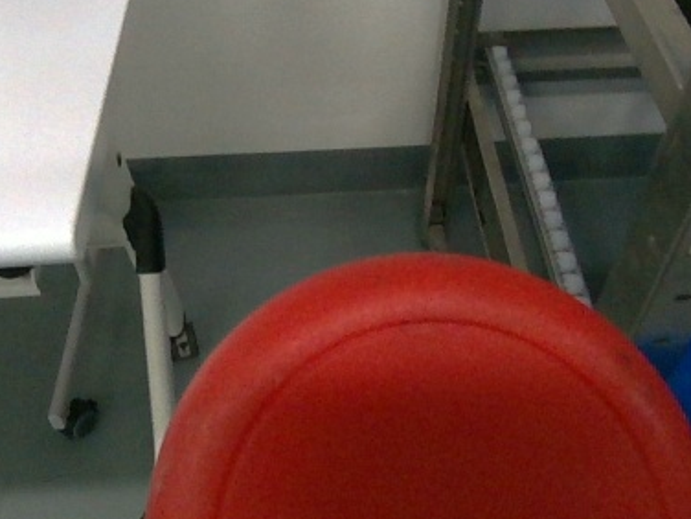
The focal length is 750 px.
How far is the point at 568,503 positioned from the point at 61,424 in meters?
1.10

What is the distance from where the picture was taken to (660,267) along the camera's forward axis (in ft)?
1.69

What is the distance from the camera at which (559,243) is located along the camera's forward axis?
1022mm

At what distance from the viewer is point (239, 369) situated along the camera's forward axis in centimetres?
7.4

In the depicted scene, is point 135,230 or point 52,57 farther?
point 135,230

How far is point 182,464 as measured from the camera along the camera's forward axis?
73 mm

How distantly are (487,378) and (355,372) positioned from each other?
0.50 inches

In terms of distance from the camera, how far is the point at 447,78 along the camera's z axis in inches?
43.22

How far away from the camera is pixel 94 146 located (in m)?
0.51

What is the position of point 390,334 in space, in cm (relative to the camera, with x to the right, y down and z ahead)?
(0.4, 0.7, 7.4)

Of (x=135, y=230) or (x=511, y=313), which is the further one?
(x=135, y=230)

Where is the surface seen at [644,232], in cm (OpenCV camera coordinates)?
(20.8, -1.9, 53.5)

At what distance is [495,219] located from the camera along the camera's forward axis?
103.3cm

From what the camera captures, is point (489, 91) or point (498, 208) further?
point (489, 91)

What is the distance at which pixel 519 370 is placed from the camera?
74mm

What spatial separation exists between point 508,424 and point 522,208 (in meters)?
1.06

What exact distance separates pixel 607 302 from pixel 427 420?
1.847 feet
